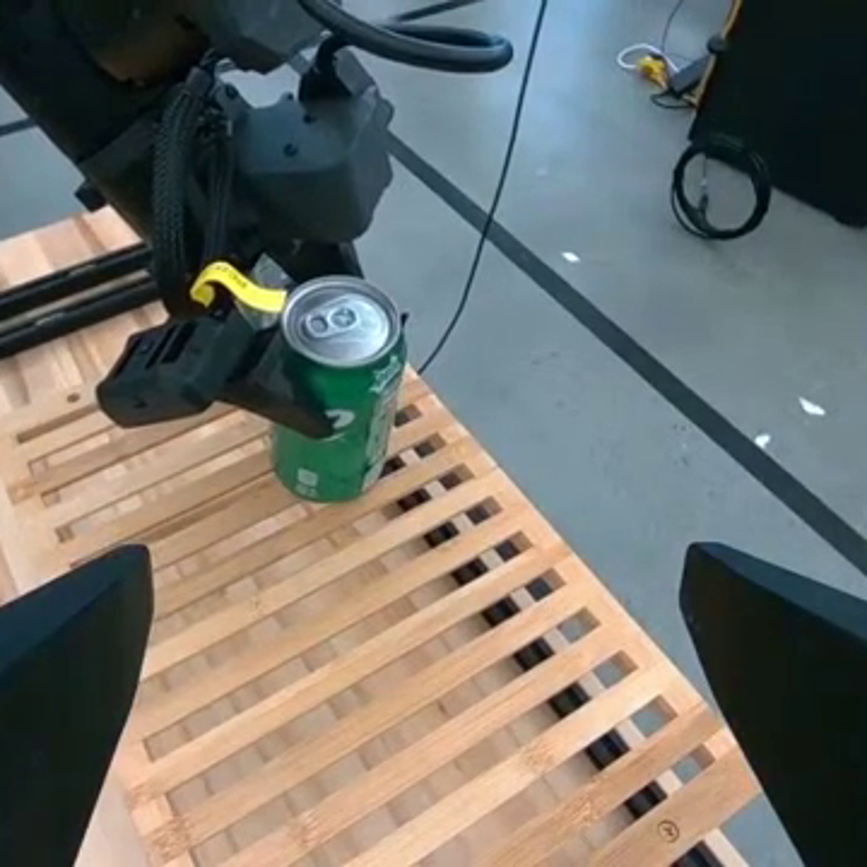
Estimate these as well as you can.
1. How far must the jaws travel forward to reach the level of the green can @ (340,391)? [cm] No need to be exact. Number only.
25
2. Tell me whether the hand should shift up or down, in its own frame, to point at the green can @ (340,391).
down
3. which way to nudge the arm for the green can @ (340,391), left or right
left
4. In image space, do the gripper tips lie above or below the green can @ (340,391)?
below
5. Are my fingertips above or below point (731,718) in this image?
above
